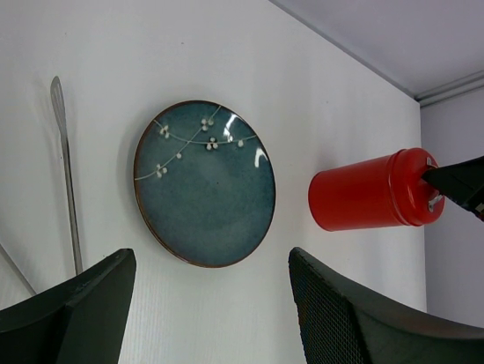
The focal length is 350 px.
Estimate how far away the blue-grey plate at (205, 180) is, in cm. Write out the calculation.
True span ~ 20.9 cm
Opposite edges: (177, 104), (230, 263)
Span in pixels = sqrt((230 - 177)**2 + (263 - 104)**2) = 168 px
Distance from the camera = focal length * true span / span in pixels = 350 * 20.9 / 168 = 43.5 cm
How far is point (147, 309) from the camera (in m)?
0.395
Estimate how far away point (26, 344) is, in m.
0.065
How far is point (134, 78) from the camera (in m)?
0.418
